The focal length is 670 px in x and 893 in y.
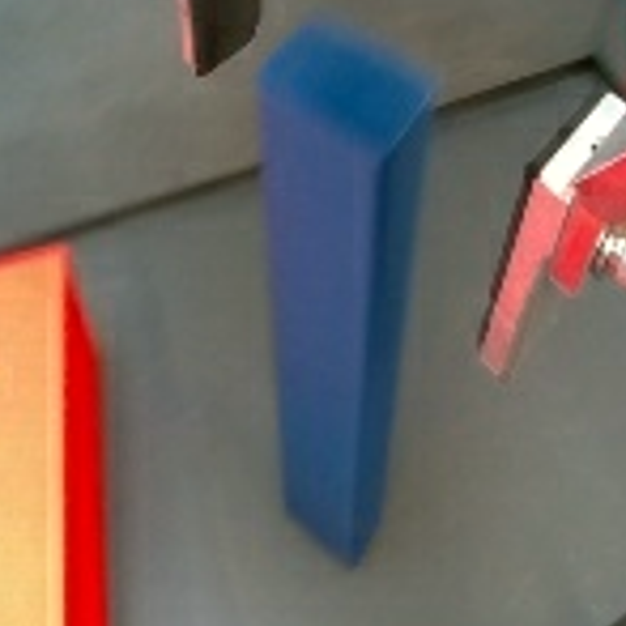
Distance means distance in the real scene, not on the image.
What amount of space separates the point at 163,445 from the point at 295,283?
12.5 centimetres

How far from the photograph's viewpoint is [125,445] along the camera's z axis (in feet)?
0.875

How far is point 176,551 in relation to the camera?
0.246 metres

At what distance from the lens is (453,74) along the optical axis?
35.1cm

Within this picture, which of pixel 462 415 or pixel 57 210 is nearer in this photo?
pixel 462 415

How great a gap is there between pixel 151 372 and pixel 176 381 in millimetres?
12

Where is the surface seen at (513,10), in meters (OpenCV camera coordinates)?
(0.106, -0.120, 0.350)

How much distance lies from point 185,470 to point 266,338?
5.6 centimetres

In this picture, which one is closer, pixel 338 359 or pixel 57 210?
pixel 338 359

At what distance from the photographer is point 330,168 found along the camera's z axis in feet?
0.440

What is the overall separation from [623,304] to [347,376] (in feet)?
0.594

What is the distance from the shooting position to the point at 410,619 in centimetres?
23.4

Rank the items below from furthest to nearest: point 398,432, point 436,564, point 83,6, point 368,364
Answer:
point 83,6
point 398,432
point 436,564
point 368,364

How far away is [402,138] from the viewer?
12.8 cm

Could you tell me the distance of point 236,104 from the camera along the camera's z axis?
325 millimetres

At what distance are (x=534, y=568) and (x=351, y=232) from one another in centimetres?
15.0

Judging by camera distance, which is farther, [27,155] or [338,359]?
[27,155]

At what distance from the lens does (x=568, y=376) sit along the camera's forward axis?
280 millimetres

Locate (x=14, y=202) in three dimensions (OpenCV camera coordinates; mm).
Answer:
(-138, -38, 305)

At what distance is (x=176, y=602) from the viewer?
237 millimetres

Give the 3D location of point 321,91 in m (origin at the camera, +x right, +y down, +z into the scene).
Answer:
(0.002, -0.033, 0.133)

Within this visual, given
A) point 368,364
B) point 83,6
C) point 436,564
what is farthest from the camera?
point 83,6

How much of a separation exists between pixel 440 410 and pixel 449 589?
0.184 feet
